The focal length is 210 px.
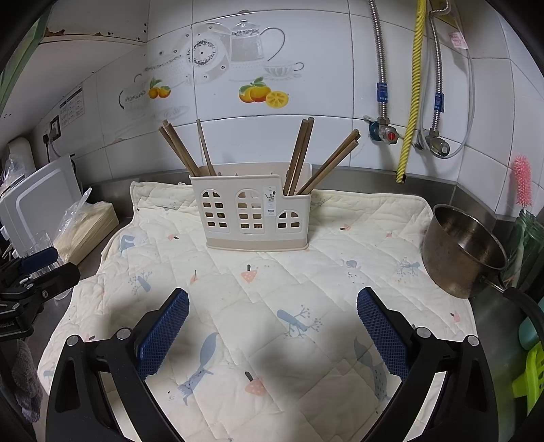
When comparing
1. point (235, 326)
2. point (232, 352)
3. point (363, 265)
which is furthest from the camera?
point (363, 265)

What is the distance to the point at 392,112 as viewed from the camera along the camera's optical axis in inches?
13.17

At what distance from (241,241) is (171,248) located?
0.487ft

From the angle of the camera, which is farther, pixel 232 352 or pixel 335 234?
pixel 335 234

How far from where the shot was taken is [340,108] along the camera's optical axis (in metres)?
0.353

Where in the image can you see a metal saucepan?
(461, 251)

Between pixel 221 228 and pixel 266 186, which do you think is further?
pixel 221 228

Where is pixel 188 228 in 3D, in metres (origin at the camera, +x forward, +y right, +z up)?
(0.441, -0.185, 0.006)

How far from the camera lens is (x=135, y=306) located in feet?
0.875

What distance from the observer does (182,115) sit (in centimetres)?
38.8

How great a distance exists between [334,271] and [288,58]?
0.408m

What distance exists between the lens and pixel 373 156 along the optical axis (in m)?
0.399

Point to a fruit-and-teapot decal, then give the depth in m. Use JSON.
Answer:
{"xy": [264, 95], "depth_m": 0.355}

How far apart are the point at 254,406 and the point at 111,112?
0.688 meters

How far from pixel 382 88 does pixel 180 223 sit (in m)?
0.514

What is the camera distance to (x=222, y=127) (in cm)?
40.1

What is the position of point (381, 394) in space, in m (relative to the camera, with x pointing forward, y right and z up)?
(0.153, 0.121, -0.179)

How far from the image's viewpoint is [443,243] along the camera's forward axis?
243 millimetres

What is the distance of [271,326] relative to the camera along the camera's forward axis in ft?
0.816

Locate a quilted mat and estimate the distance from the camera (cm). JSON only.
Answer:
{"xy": [272, 305], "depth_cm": 27.6}
